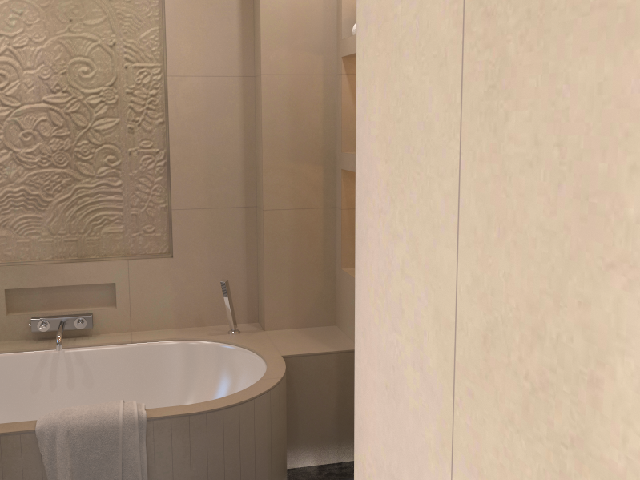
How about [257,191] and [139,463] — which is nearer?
[139,463]

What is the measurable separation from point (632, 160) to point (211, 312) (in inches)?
133

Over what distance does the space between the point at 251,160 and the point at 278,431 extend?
133 centimetres

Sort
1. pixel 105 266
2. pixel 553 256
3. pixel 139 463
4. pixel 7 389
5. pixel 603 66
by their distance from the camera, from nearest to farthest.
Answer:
1. pixel 603 66
2. pixel 553 256
3. pixel 139 463
4. pixel 7 389
5. pixel 105 266

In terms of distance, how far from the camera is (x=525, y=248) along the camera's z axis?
377 mm

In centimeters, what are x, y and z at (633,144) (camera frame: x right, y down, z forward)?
(13, -4, 30)

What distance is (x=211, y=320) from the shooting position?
141 inches

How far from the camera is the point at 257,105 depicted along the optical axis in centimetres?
341

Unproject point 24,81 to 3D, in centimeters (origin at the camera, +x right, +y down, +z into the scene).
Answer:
(-136, -73, 318)

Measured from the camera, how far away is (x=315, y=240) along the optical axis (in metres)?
3.50

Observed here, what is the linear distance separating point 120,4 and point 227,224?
1157 millimetres

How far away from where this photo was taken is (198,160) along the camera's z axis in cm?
343

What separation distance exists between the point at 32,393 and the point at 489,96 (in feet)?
10.5

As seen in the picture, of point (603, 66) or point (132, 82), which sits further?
point (132, 82)

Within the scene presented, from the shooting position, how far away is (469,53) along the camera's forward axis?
0.42 meters

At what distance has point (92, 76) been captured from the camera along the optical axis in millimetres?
3257

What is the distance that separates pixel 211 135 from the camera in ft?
11.2

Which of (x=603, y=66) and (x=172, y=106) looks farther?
(x=172, y=106)

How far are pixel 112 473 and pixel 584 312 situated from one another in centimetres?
239

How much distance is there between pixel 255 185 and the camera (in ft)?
11.6

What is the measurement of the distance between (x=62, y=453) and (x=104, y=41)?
1874 mm

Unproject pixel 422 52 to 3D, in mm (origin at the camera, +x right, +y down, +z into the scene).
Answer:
(70, -129, 488)

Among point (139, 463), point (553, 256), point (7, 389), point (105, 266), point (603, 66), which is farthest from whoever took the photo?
point (105, 266)
